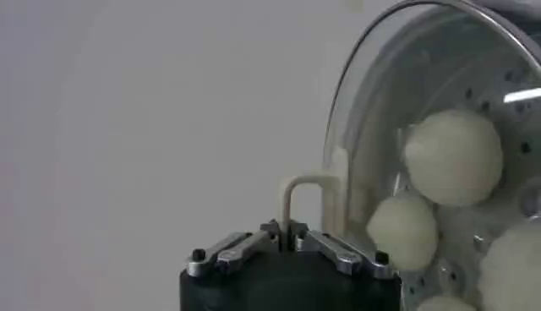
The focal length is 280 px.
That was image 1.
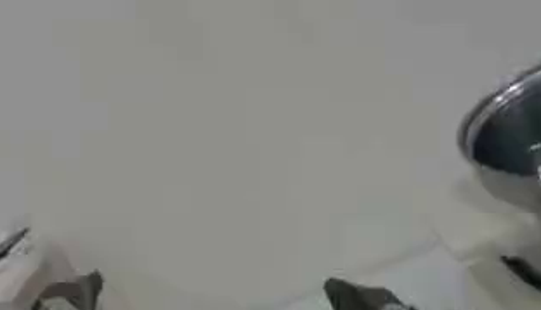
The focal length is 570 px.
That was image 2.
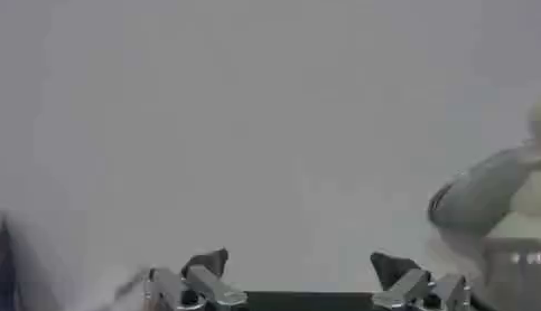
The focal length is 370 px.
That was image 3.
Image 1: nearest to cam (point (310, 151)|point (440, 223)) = point (440, 223)
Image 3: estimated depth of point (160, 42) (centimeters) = 59.6
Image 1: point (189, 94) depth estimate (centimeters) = 50.3
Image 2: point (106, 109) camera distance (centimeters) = 71.1
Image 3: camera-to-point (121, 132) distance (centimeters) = 61.6
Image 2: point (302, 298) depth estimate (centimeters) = 74.3
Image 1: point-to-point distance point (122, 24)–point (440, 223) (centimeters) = 56.0
